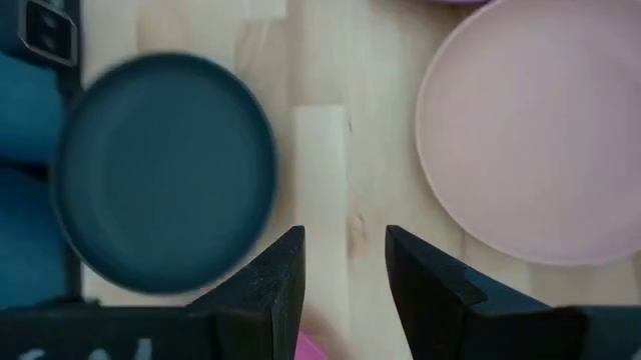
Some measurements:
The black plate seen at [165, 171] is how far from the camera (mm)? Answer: 280
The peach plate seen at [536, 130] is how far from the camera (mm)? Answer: 247
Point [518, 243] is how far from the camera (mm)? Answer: 232
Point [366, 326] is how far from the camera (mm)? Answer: 263
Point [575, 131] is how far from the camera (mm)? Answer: 244
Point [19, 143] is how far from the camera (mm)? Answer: 289
